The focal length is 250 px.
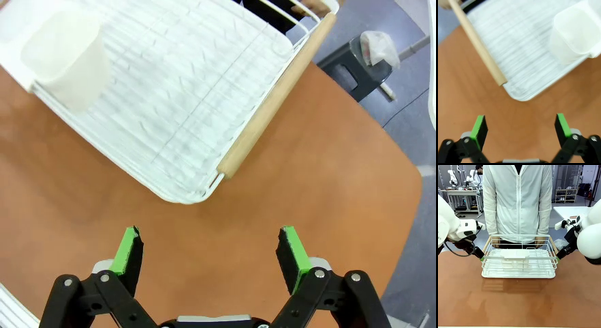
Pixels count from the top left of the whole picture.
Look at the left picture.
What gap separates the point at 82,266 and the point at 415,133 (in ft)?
6.218

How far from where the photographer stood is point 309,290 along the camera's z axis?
0.084 meters

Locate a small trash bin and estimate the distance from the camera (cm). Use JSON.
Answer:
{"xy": [371, 57], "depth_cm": 92.8}

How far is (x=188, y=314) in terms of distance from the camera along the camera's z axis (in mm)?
292

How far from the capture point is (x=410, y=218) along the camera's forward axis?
0.368 metres

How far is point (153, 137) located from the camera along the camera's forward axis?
12.27 inches

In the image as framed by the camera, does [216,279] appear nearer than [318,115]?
Yes

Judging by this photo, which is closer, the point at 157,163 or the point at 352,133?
the point at 157,163

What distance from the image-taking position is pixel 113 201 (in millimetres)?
296

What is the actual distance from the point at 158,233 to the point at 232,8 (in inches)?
14.23

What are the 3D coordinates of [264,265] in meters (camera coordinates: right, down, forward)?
(0.063, 0.131, 0.315)

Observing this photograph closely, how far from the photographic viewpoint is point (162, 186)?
307mm

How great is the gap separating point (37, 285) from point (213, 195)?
0.295 metres

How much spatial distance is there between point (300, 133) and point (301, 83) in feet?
0.273

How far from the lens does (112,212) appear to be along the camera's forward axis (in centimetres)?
29.4

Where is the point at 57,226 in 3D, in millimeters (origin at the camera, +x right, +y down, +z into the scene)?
(-218, 77, 279)

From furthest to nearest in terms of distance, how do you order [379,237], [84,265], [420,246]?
[420,246] > [379,237] > [84,265]

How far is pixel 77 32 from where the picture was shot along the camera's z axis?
16.4cm
